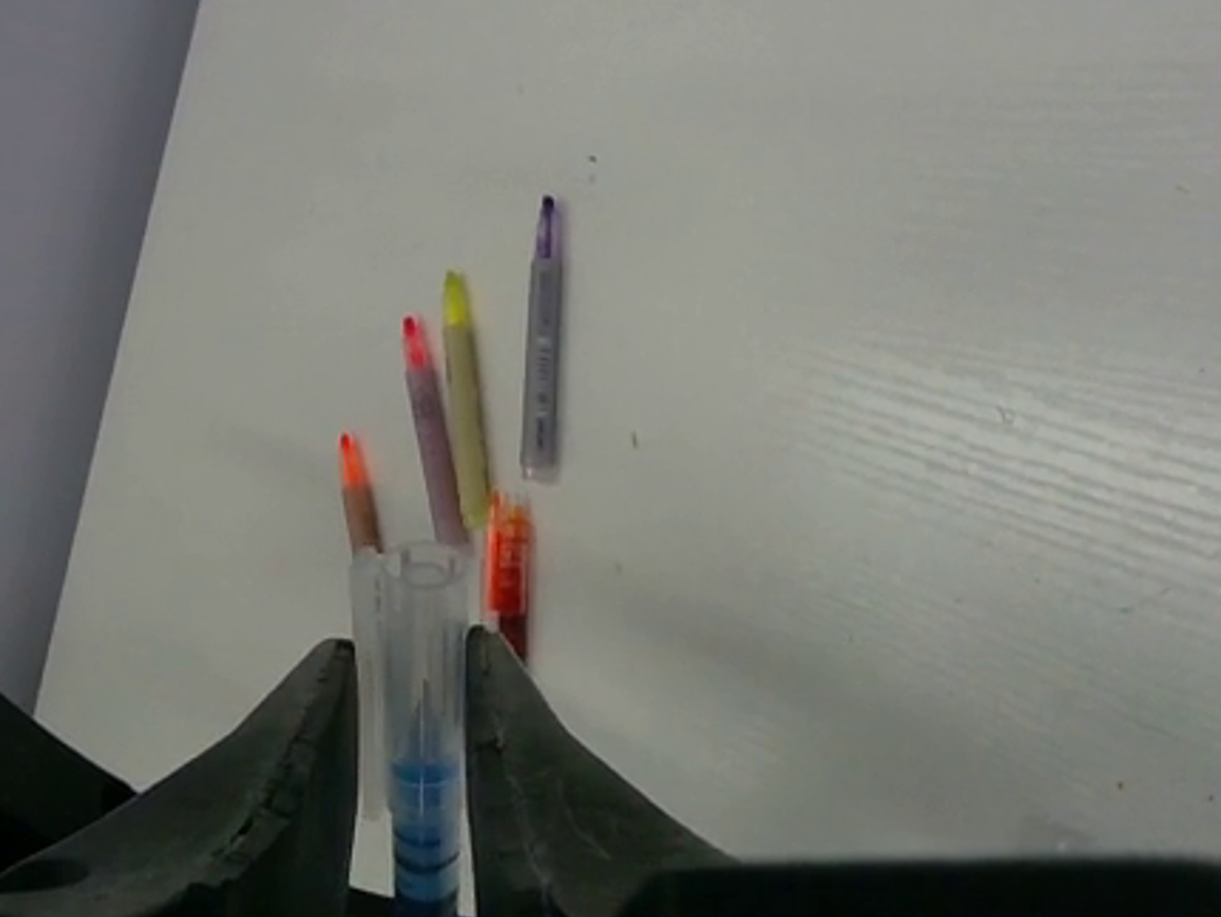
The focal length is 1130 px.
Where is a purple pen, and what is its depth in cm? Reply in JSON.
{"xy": [424, 379], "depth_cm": 44.8}
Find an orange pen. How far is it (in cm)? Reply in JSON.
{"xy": [512, 523], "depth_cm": 40.9}
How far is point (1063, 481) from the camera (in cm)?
27.8
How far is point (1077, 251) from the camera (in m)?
0.280
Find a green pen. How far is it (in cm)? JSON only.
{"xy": [455, 308], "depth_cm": 43.8}
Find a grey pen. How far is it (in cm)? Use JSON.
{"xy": [549, 268], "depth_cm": 40.2}
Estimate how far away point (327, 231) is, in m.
0.512
